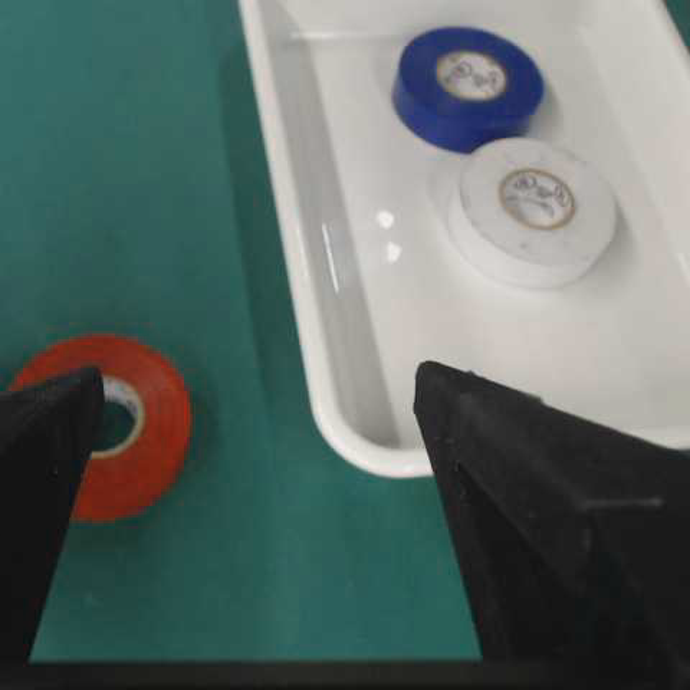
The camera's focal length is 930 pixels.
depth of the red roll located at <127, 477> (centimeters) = 35.8
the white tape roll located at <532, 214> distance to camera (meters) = 0.437
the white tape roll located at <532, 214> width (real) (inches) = 2.9
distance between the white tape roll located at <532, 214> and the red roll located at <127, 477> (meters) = 0.225
